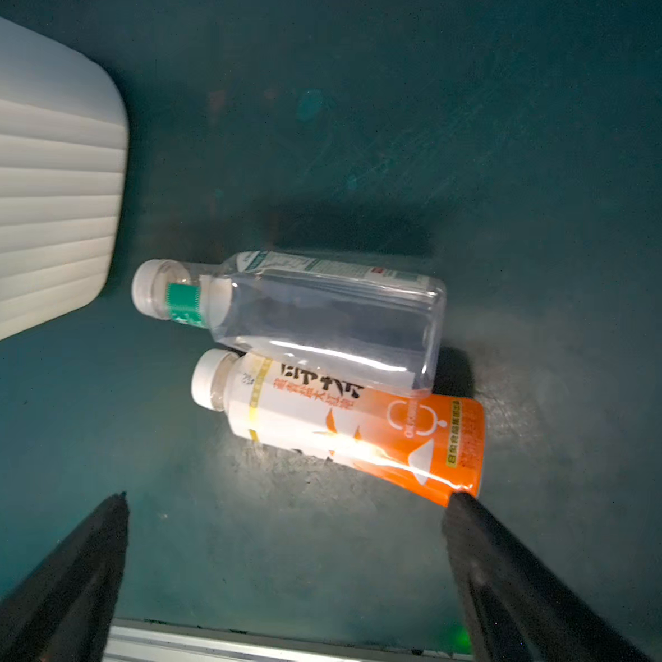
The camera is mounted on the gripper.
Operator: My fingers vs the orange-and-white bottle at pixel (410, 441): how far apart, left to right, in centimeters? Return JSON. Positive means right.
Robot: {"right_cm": 7.1}
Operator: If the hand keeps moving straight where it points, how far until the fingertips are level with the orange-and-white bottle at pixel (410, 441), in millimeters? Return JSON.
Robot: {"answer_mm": 91}
